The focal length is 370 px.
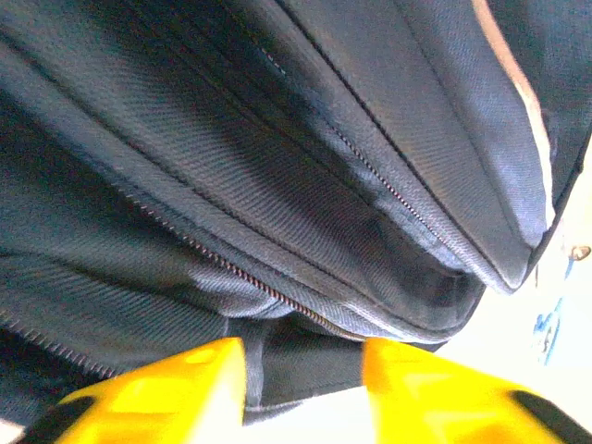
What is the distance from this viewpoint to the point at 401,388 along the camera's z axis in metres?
0.065

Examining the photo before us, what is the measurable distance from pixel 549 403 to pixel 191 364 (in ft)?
0.218

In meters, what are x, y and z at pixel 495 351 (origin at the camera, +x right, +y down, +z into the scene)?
(0.253, 0.165, 0.459)

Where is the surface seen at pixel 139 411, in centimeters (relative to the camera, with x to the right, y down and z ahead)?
(-2.7, 3.2, 6.1)

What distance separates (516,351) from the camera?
0.510 metres

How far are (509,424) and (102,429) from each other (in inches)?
2.52

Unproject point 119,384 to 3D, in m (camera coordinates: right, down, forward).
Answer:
(-0.033, 0.031, 0.068)

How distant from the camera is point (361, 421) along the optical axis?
0.297 metres

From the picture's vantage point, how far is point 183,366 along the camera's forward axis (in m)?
0.075

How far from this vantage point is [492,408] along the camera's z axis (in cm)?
5.9

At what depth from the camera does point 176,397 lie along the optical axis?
6.9 centimetres

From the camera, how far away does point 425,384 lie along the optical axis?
0.070 meters

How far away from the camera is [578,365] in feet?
2.067

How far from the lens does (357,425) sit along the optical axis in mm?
295
